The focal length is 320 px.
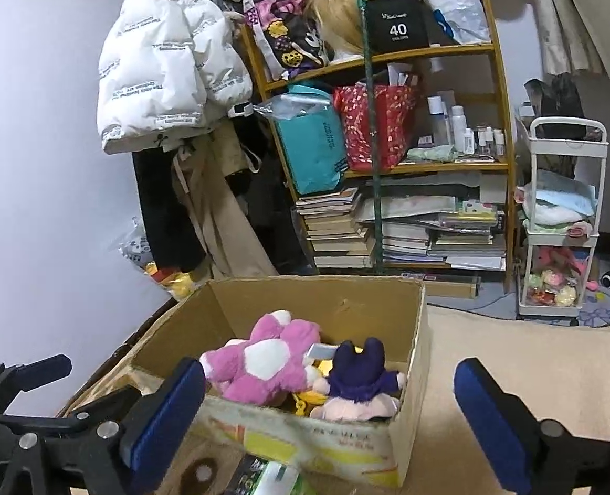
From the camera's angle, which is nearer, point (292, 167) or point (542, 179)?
point (542, 179)

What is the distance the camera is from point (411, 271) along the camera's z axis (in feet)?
3.486

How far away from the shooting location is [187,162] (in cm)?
97.9

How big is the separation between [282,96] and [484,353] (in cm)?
85.5

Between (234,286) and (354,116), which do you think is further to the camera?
(354,116)

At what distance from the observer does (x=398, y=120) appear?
0.824m

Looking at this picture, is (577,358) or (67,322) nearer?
(577,358)

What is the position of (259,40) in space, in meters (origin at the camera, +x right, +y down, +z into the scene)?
(-0.144, -0.614, 0.810)

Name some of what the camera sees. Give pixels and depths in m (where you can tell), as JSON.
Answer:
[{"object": "open cardboard box", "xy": [410, 343]}, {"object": "wooden shelf", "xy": [436, 51], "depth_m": 0.667}, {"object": "pink plush", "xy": [263, 358], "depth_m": 0.263}, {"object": "white trolley", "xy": [563, 222], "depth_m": 0.589}, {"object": "purple plush", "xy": [360, 379], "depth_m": 0.219}]

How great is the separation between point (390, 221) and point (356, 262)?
0.194m

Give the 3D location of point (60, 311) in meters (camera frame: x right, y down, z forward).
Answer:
(-0.916, 0.213, 0.935)

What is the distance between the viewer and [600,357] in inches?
8.73

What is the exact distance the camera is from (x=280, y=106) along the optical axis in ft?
2.873

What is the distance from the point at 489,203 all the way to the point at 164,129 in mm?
933

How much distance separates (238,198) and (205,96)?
0.408 m

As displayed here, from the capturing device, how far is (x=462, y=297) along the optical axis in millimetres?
967

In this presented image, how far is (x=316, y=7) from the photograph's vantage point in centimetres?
77.0

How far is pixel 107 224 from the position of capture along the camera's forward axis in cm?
108.0
